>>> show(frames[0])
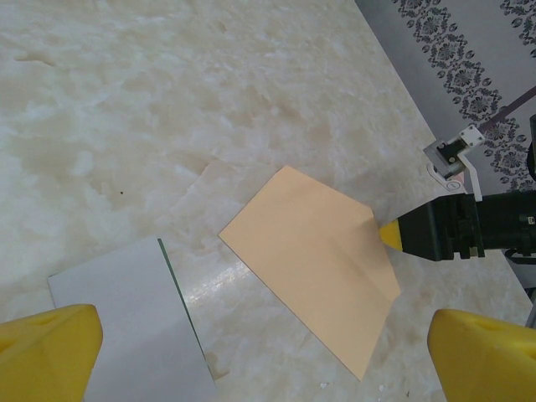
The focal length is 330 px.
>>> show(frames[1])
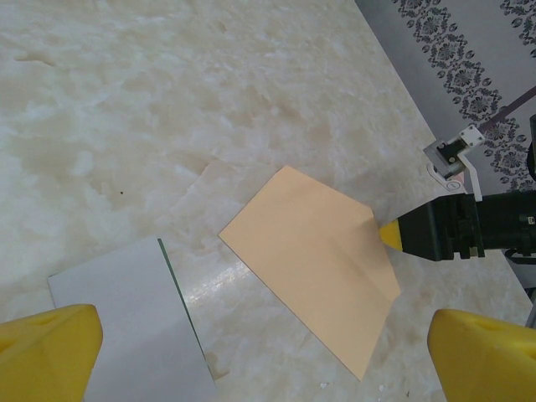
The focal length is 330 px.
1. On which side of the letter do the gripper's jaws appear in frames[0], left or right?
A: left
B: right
B
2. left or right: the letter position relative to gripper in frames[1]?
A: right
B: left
B
